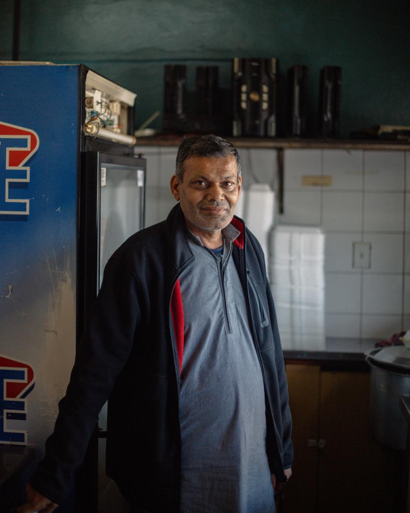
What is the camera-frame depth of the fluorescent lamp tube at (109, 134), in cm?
194.9
